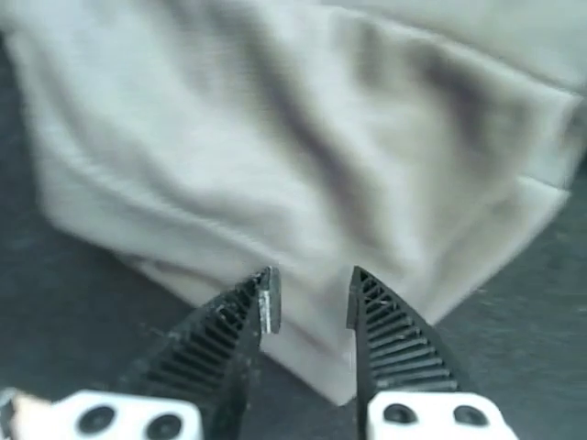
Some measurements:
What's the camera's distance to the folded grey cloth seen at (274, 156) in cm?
13.3
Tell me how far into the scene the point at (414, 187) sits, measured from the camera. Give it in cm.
13.8
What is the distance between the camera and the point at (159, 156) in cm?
12.8
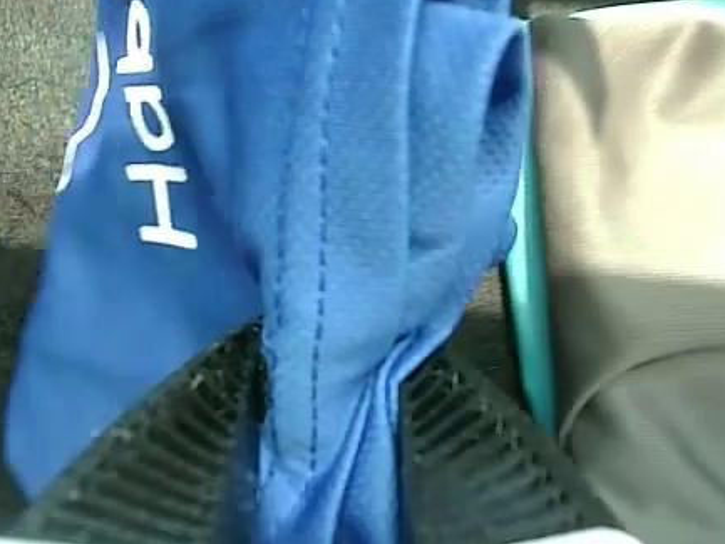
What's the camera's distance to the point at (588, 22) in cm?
21.8
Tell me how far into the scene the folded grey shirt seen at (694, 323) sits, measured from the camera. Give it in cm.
20.0
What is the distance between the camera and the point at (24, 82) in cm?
24.2
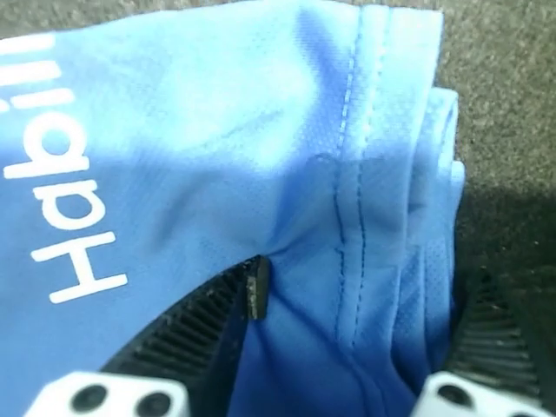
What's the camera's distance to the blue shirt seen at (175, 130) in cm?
10.9
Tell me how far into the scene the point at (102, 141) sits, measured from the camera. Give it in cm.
10.9
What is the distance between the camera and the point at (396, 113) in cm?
9.9
